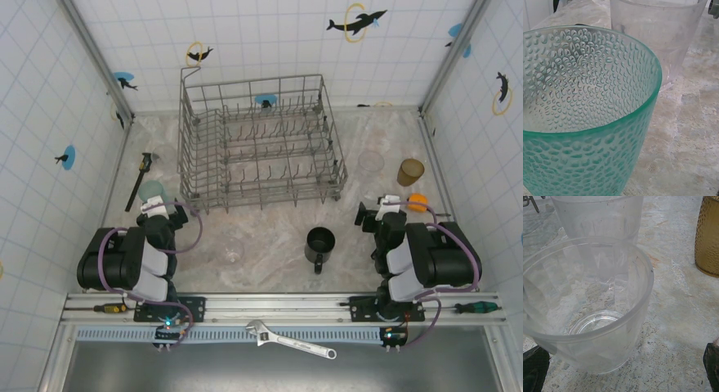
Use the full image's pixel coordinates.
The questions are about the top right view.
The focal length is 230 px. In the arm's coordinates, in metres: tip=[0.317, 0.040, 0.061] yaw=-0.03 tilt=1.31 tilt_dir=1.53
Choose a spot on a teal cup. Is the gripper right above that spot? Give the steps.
Teal cup: at (564, 127)
Where the gripper would land: (607, 189)
Gap right in the image ≈ -0.029 m
Gap up in the image ≈ 0.061 m
Image right, in the arm's axes = (cos(yaw), sin(yaw)) = (cos(-0.03), sin(-0.03)) = (1.000, -0.030)
Image up, in the arm's axes = (-sin(yaw), cos(yaw)) = (0.030, 1.000)
Move = gap right × image right + gap up × image up = -0.029 × (1.000, -0.030) + 0.061 × (0.030, 1.000) = (-0.027, 0.062) m
New position = tip + move = (0.317, 0.040) + (-0.027, 0.062) = (0.290, 0.102) m
Distance to move = √((-0.027)² + 0.062²) = 0.068 m
Lined up (within 0.02 m)? 0.068 ≥ 0.02, so no
